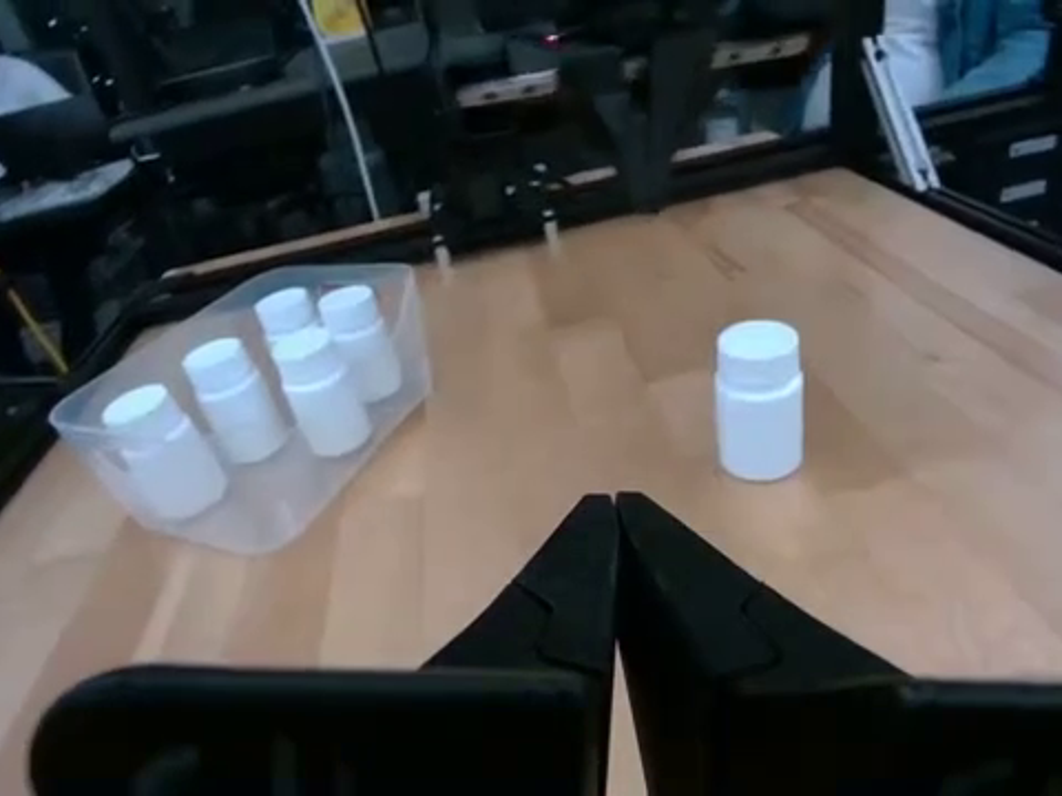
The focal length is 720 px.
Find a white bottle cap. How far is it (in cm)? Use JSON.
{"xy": [304, 352], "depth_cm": 39.1}
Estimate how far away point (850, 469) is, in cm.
34.5
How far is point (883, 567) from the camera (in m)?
0.29
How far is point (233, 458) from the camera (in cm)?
44.5
